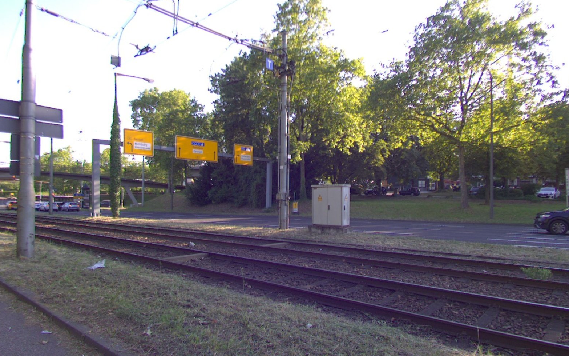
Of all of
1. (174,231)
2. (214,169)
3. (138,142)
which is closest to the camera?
(174,231)

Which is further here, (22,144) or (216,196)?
(216,196)

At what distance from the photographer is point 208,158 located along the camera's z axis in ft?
112

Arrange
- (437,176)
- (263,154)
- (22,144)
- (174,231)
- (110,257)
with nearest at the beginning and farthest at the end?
(22,144)
(110,257)
(174,231)
(263,154)
(437,176)

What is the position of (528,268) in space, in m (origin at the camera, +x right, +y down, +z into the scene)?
(5.15, 1.85, 7.69)

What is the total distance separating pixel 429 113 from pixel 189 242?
19979 mm

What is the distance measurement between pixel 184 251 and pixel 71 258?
2808 millimetres

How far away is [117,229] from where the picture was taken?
63.8 feet

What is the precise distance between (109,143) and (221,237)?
1817cm

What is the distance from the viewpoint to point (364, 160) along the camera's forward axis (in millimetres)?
48412

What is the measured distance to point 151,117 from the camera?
62.1 meters

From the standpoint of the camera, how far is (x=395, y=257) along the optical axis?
9.47 meters

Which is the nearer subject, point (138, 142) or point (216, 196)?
point (138, 142)

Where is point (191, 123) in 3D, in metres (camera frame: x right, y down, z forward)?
(-12.63, -7.11, 49.35)

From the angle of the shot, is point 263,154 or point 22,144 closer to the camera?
point 22,144

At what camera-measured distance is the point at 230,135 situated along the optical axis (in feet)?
153

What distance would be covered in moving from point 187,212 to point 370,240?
41541mm

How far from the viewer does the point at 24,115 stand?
819 centimetres

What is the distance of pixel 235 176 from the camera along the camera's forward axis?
175 feet

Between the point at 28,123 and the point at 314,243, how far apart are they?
8612 millimetres

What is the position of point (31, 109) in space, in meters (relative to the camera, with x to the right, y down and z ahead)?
(-5.80, -1.52, 8.26)

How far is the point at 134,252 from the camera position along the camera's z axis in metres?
10.5

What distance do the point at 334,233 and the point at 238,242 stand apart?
3.54 m
